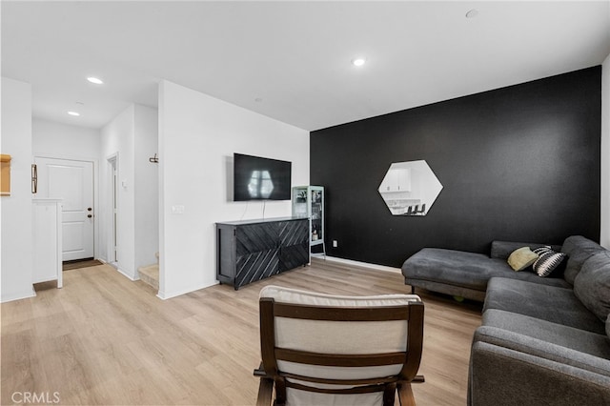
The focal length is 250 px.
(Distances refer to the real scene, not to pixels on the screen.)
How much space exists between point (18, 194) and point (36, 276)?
1127 mm

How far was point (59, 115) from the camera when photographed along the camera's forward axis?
4367 mm

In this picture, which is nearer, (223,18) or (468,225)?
(223,18)

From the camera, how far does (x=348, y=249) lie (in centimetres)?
493

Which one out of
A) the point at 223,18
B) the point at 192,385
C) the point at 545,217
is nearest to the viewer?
the point at 192,385

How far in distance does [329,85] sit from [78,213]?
215 inches

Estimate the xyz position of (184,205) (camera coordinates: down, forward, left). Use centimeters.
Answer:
(3, 333, 162)

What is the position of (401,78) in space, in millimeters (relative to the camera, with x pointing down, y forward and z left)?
(-1555, 3096, -1209)

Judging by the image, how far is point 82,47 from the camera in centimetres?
244

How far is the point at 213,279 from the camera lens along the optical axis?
3641mm

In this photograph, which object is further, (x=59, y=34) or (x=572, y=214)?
(x=572, y=214)

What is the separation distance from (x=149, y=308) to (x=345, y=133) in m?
4.25

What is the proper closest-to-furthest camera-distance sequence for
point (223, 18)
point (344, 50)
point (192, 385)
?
point (192, 385)
point (223, 18)
point (344, 50)

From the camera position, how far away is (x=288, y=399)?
923mm

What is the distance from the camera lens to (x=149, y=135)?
4.06 meters

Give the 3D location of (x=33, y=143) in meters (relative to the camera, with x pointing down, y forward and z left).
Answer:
(-1.07, 4.46, 4.88)

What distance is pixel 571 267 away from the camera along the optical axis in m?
2.29

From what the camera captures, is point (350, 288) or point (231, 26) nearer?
point (231, 26)

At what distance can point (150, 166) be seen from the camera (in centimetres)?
409

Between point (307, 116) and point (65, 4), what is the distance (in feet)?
10.7

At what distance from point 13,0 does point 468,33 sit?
369 cm

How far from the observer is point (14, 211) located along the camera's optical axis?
3.06 metres

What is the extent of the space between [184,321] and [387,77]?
3629 millimetres
